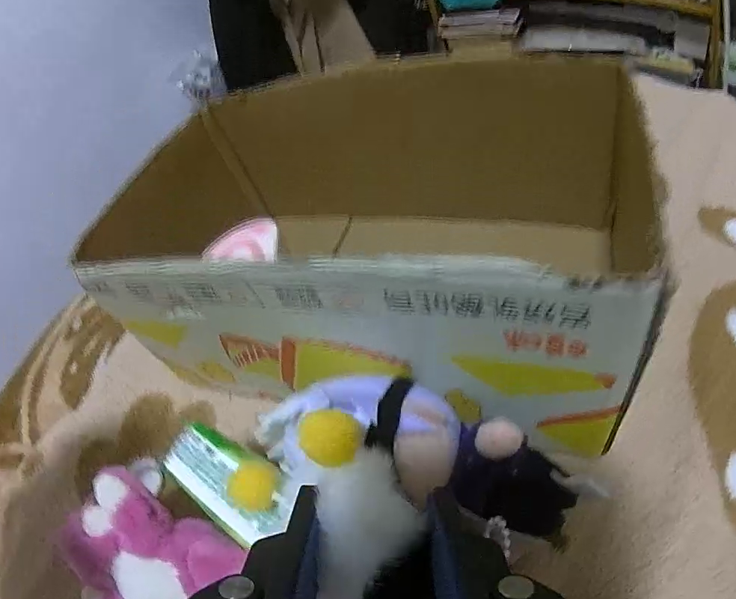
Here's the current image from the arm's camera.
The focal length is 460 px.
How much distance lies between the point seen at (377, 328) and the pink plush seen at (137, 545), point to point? About 0.130 meters.
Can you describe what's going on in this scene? A gripper reaches toward a cluster of soft toys and a green-and-white packet lying on a tan, patterned fuzzy blanket. Behind them stands a cardboard box with printed sides and a pink-and-white item inside. A pale wall and some shelves are visible in the background.
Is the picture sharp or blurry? It is rather blurry, especially around the toys near the gripper.
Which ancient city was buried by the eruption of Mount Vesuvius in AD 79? Pompeii
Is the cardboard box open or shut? Open at the top
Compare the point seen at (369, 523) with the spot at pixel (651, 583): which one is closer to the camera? The point seen at (369, 523).
